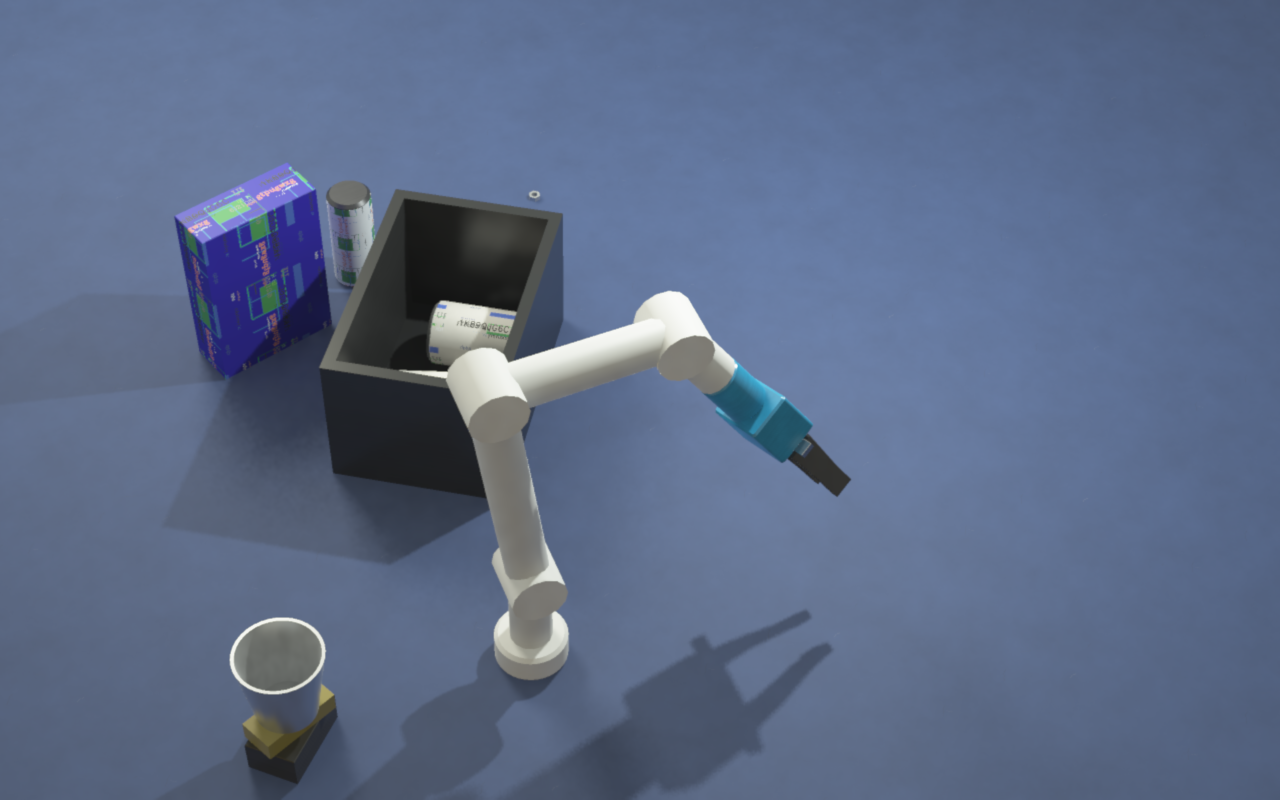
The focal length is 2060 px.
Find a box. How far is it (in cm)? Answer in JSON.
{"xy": [255, 269], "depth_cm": 235.1}
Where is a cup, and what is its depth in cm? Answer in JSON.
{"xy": [280, 669], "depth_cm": 204.2}
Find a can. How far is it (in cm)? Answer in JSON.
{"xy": [350, 228], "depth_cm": 246.6}
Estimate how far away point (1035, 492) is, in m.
2.333
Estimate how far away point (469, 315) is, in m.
2.401
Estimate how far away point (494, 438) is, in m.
1.859
